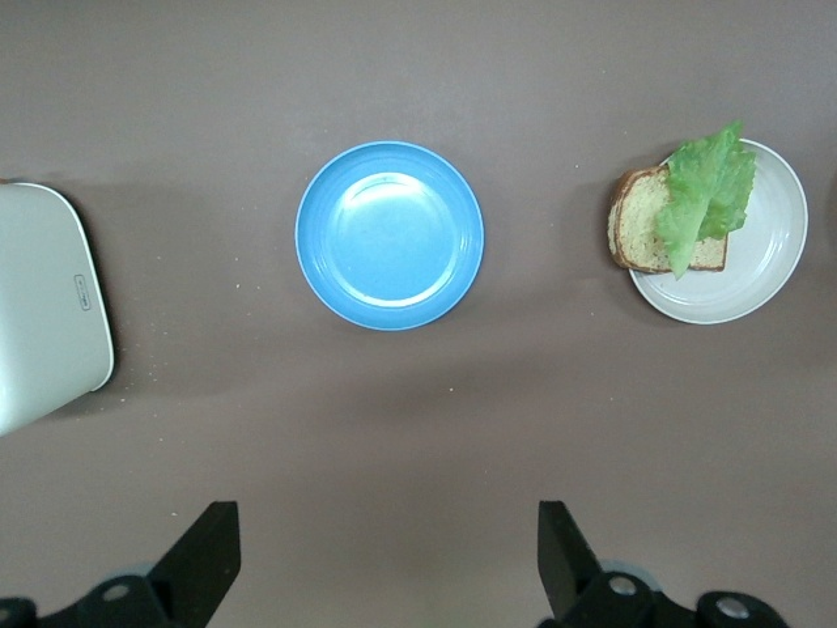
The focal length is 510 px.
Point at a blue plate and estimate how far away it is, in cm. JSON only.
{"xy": [390, 236], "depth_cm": 55.3}
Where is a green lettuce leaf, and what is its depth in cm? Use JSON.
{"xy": [710, 169], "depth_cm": 49.4}
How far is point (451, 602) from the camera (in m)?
0.663
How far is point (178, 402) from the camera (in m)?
0.597
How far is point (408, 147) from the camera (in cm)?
51.9
